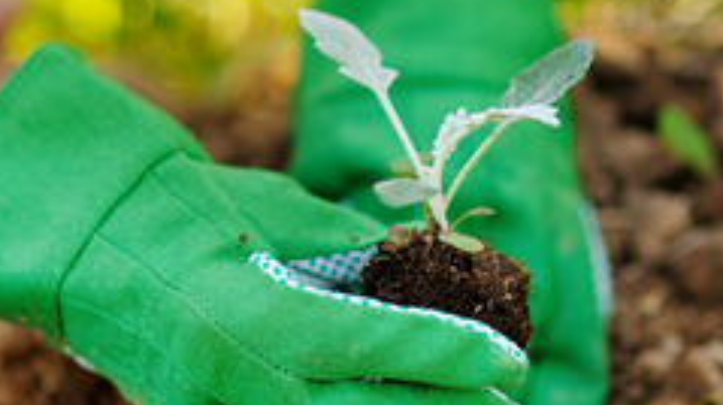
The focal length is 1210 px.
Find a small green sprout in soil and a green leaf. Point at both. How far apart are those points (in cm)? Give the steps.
Small green sprout in soil: pixel (455, 125), depth ≈ 40.0 cm
Green leaf: pixel (349, 49), depth ≈ 40.5 cm
Gap across the image ≈ 4.4 cm
Depth gap = 40.5 - 40.0 = 0.5 cm
Straight-line distance = sqrt(gap across the image^2 + depth gap^2) = sqrt(4.4^2 + 0.5^2) = 4.4 cm
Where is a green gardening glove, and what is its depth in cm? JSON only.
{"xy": [195, 282], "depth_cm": 40.9}
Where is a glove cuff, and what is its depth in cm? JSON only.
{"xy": [34, 185], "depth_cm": 42.7}
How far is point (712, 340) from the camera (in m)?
0.56
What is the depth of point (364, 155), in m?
0.50
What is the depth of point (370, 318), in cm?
39.2
